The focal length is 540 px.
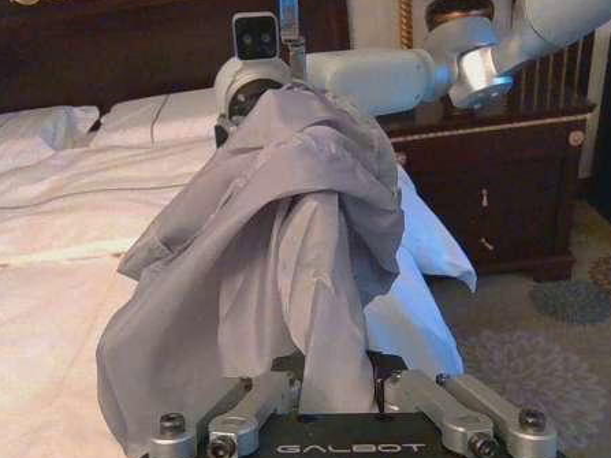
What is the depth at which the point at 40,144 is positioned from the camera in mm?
1652

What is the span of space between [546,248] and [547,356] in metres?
0.393

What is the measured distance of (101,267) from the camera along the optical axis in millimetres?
1042

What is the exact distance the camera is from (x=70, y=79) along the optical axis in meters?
1.960

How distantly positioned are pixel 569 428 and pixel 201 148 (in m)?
1.140

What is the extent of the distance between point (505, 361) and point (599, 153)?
3.415ft

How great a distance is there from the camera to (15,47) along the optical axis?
1.903 meters

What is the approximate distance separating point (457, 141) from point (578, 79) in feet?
2.529

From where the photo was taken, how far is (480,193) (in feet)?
5.426

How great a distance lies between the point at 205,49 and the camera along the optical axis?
1.913 metres

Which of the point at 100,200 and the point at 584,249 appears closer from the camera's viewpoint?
the point at 100,200

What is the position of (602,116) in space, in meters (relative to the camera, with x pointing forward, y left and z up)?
(2.027, -1.115, 0.421)

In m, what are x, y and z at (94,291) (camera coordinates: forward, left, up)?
(0.966, 0.380, -0.114)

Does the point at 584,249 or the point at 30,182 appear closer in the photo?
the point at 30,182

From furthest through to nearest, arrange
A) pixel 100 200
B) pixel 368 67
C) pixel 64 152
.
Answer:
1. pixel 64 152
2. pixel 100 200
3. pixel 368 67

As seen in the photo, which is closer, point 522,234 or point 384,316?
point 384,316

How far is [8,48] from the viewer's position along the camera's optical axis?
1905mm

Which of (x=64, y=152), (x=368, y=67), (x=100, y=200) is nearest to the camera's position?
(x=368, y=67)

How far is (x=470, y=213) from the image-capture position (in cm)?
169.0

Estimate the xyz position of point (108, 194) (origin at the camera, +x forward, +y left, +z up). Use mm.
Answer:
(1189, 434, 75)

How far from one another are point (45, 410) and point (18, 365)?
13.1 cm

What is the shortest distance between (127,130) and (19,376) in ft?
3.241

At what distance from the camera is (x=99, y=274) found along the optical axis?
1.018m
